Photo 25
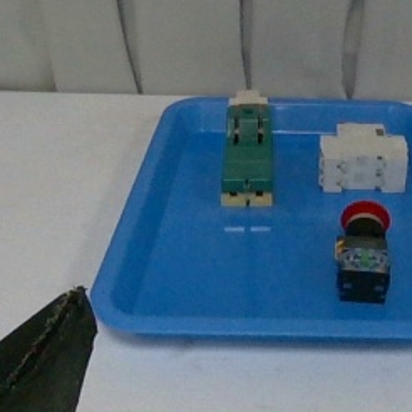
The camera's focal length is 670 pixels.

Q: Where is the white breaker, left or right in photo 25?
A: Right
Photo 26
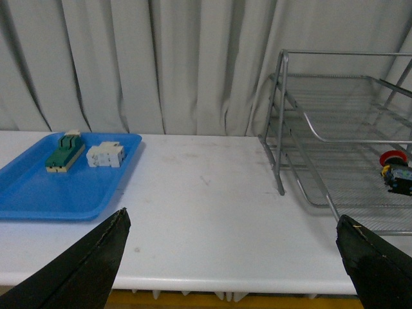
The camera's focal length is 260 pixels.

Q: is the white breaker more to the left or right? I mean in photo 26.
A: Left
